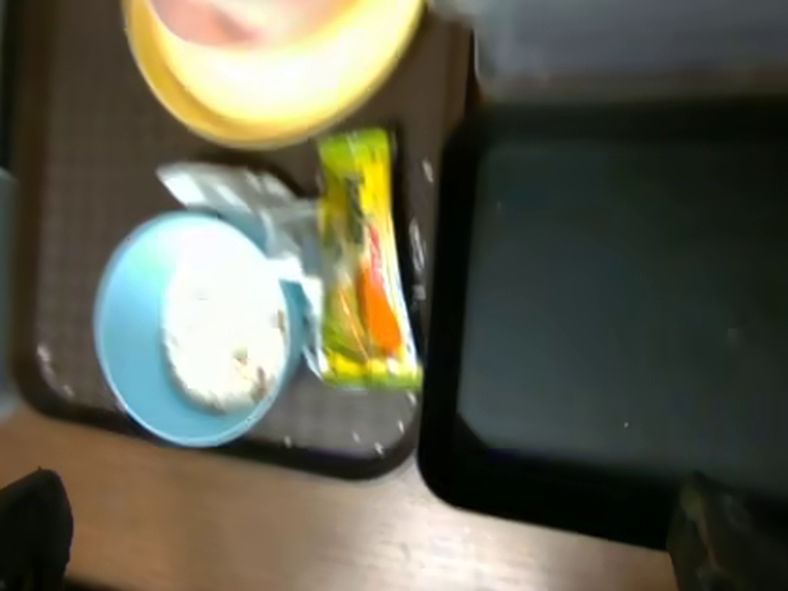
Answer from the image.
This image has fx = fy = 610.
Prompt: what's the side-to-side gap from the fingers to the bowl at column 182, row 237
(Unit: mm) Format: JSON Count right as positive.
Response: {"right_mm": -105}

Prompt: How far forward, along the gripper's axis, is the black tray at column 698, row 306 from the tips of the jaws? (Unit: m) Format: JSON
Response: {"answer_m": 0.183}

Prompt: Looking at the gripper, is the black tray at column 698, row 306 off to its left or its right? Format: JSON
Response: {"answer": "right"}

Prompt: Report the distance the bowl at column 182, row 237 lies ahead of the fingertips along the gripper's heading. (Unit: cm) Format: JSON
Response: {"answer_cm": 26.3}

